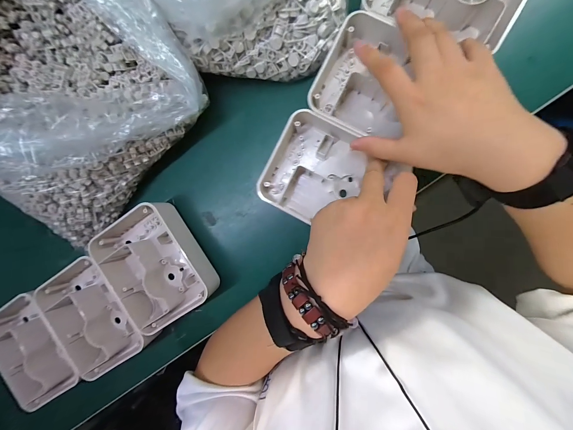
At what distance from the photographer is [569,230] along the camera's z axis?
192 millimetres

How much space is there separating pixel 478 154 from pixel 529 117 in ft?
0.13

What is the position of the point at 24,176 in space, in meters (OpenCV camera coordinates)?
(-0.247, -0.036, 0.239)

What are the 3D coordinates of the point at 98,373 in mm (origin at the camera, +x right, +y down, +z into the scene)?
(-221, 186, 298)

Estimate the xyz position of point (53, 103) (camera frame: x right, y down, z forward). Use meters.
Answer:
(-0.214, -0.102, 0.232)

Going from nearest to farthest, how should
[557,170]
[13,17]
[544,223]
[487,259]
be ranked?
[557,170] < [544,223] < [13,17] < [487,259]

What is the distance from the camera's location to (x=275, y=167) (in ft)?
0.93

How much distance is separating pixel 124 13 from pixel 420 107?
0.797 ft

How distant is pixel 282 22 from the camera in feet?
0.76

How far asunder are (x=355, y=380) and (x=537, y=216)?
7.79 inches

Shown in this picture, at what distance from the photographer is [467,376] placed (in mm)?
169

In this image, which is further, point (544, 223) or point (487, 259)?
point (487, 259)

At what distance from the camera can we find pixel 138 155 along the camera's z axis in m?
0.26

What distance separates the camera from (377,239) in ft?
0.59

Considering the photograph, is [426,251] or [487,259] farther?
[426,251]

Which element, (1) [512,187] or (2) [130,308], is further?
(2) [130,308]

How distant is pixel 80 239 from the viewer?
30.0cm

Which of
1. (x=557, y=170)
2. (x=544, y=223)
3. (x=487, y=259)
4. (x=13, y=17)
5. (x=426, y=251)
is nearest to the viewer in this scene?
(x=557, y=170)

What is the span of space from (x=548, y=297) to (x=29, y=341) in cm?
56.6

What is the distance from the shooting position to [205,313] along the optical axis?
0.32 meters

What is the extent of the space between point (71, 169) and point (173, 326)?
211mm

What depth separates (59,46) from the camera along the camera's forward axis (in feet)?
0.82

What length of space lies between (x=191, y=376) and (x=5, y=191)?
0.26 m
